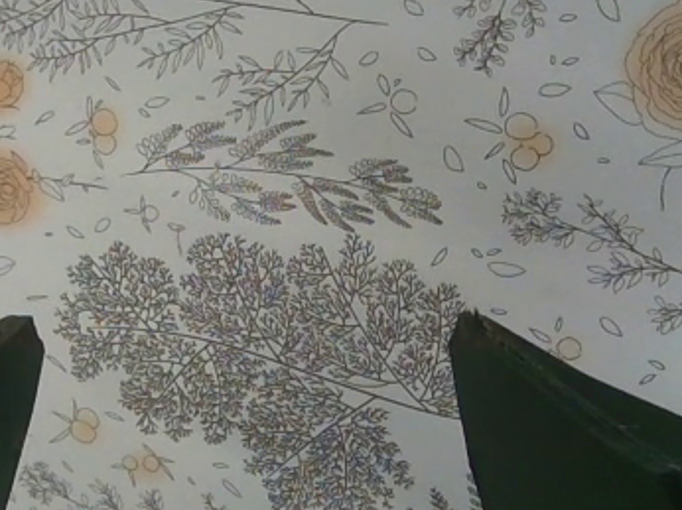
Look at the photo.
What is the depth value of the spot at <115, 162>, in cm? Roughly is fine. Close to 27 cm.
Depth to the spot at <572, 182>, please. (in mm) Roughly 247 mm from the viewpoint.
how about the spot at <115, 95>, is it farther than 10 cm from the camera Yes.
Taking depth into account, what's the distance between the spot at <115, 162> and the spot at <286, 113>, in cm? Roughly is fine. Close to 7 cm.
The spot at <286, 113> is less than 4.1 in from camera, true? No.
